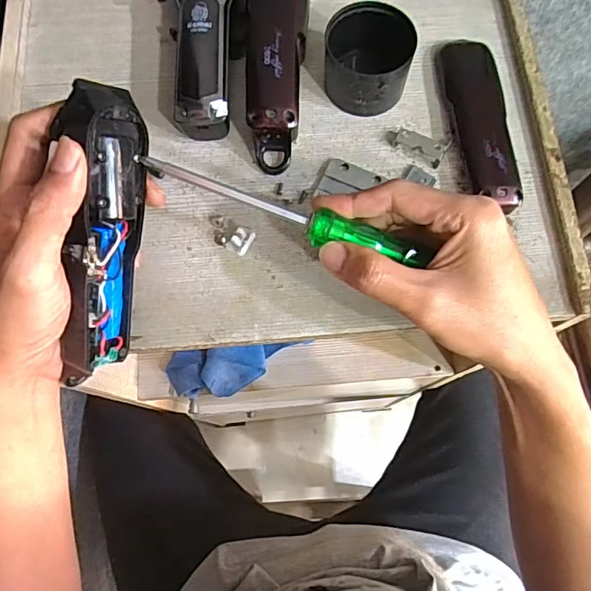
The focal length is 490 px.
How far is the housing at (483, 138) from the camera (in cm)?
35.3
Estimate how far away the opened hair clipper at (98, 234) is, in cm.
27.9
